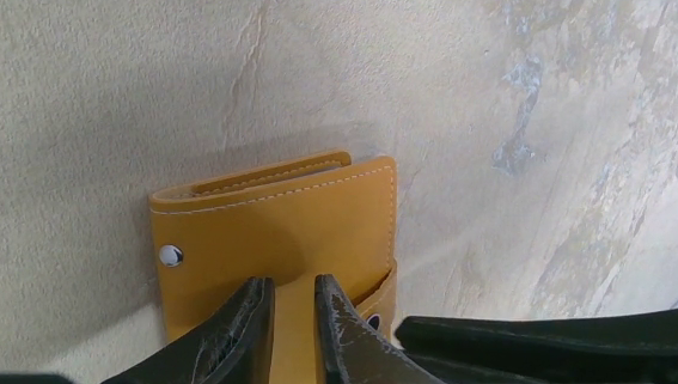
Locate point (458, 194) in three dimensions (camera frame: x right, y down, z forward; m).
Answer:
(0.053, 0.001, 0.231)

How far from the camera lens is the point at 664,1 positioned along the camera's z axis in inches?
12.40

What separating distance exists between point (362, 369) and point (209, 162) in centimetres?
8.6

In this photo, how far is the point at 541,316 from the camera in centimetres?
32.7

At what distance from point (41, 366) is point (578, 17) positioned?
0.876 feet

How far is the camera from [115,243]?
0.135 metres

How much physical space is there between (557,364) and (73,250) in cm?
13.5

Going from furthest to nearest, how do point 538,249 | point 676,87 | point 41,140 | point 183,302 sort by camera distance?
point 676,87
point 538,249
point 183,302
point 41,140

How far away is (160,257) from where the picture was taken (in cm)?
13.6

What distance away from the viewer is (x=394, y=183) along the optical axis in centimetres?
17.4

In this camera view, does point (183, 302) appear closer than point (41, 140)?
No

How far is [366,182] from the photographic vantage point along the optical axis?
0.164 m

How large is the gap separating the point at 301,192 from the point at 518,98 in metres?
0.139

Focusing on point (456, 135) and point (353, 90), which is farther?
point (456, 135)

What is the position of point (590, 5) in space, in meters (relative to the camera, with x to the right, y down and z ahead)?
(0.125, -0.093, 0.260)

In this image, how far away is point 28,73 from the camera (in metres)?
0.111

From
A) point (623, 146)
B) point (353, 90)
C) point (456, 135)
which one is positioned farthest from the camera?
point (623, 146)

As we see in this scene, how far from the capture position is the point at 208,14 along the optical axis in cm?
13.5

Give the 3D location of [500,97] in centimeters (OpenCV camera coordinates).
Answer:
(7.1, -4.2, 23.2)

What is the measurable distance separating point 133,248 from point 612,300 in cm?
38.7

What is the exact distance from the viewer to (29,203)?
0.118 m

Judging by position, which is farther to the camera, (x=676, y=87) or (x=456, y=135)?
(x=676, y=87)

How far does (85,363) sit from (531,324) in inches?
5.10
